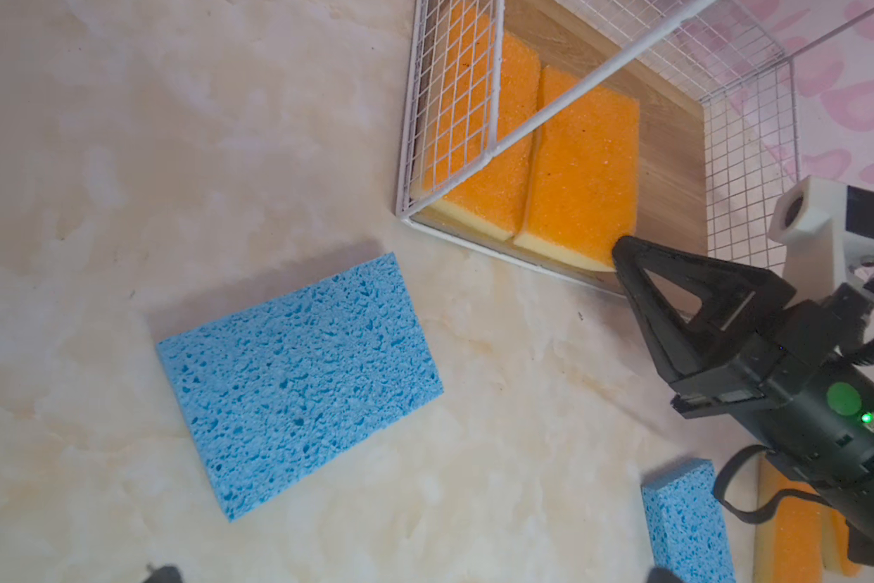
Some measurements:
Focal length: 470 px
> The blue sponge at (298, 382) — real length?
Around 11.8 centimeters long.
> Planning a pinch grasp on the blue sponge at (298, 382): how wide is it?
Something like 7.3 centimeters.
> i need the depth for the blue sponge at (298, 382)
It's 21.7 centimeters away.
